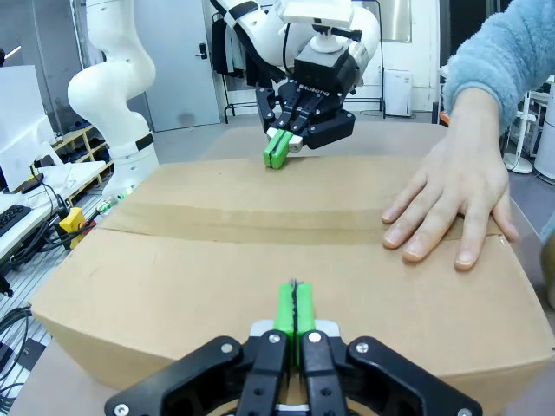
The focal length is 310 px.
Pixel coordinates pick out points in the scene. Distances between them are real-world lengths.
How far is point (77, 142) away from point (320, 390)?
339.3cm

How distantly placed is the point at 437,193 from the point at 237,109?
4.259 meters

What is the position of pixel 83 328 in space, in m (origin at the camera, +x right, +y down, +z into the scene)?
(-0.122, 0.071, 0.158)

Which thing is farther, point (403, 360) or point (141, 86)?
point (141, 86)

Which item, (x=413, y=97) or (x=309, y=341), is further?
(x=413, y=97)

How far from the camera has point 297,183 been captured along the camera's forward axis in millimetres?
290

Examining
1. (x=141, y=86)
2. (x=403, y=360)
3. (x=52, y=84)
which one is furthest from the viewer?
(x=52, y=84)

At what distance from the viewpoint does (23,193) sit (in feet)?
2.807

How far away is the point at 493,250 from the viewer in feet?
0.582

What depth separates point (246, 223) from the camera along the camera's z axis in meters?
0.243

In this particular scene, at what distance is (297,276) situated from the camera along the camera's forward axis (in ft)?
0.581

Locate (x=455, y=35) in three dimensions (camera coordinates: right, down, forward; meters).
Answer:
(2.233, -2.269, 2.952)

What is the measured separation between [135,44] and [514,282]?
2.552 ft

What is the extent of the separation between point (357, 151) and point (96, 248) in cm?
50.4

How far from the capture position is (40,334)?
437 mm

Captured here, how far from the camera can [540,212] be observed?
5.649 feet

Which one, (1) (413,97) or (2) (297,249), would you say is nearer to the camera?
(2) (297,249)

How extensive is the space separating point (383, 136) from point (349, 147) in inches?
4.35

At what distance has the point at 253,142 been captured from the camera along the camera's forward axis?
0.693 m

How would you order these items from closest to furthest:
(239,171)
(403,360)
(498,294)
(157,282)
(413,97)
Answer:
(403,360)
(498,294)
(157,282)
(239,171)
(413,97)

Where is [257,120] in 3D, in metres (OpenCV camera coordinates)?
(-0.261, -1.236, 3.902)

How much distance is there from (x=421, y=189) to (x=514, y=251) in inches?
8.38
